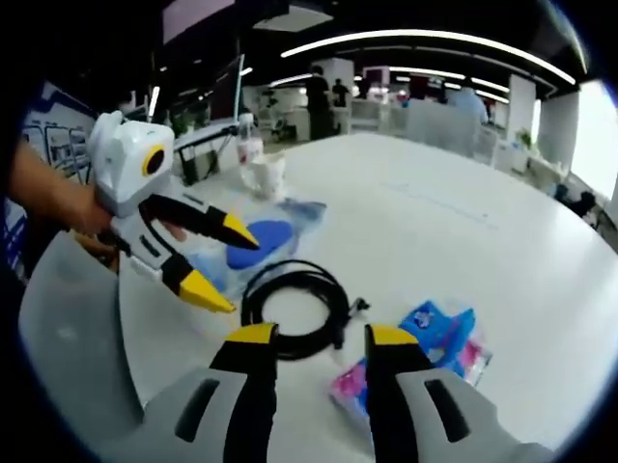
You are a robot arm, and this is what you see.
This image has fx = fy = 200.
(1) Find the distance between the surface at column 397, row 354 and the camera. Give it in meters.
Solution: 0.07 m
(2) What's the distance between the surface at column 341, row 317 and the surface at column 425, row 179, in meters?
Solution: 0.44 m
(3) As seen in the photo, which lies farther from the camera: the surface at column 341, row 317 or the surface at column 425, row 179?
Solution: The surface at column 425, row 179
